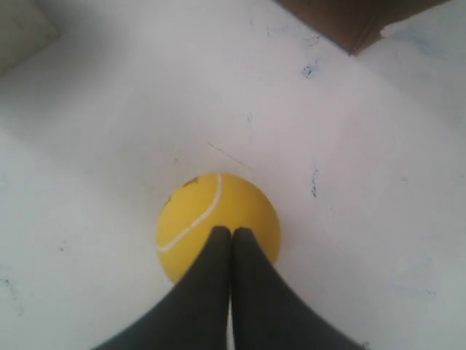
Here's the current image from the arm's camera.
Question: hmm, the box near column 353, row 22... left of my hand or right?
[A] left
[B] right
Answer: B

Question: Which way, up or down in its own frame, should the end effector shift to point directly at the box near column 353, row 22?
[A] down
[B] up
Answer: B

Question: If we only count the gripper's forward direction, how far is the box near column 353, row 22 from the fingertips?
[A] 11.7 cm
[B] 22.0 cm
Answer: A

